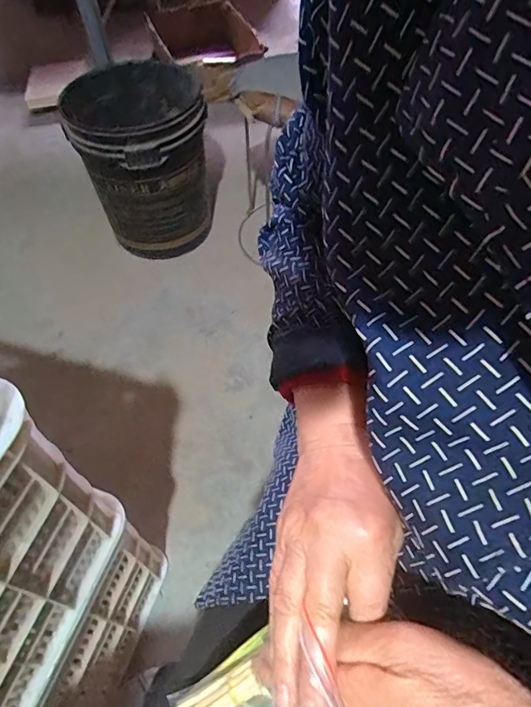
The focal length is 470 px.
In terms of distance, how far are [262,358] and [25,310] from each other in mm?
754

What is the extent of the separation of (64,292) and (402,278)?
145.4 centimetres

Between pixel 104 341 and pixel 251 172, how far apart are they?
28.80 inches

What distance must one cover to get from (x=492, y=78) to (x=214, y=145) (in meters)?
1.47

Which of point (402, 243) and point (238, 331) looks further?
point (238, 331)

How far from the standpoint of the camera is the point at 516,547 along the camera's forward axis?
0.546 ft

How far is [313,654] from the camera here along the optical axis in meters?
0.24

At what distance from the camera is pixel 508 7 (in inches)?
5.95

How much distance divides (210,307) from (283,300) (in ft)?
2.96

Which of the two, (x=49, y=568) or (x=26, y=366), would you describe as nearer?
(x=49, y=568)

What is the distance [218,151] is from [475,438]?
1491mm

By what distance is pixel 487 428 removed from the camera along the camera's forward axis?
0.18m

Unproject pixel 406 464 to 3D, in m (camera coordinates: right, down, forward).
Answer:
(0.062, 0.049, 0.205)

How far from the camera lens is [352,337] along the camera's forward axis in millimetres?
317

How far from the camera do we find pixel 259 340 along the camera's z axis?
3.927ft

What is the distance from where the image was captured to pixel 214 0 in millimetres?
1951

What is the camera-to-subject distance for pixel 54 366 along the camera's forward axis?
1132 millimetres

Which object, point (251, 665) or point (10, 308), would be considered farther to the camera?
point (10, 308)

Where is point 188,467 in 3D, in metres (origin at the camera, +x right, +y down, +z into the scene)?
(-0.167, 0.248, 1.007)

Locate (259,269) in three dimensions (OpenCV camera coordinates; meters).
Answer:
(-0.019, -0.248, 1.376)

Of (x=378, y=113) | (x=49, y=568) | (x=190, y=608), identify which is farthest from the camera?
(x=190, y=608)

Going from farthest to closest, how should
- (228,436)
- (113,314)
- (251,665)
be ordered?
(113,314), (228,436), (251,665)

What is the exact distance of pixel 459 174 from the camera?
168 mm
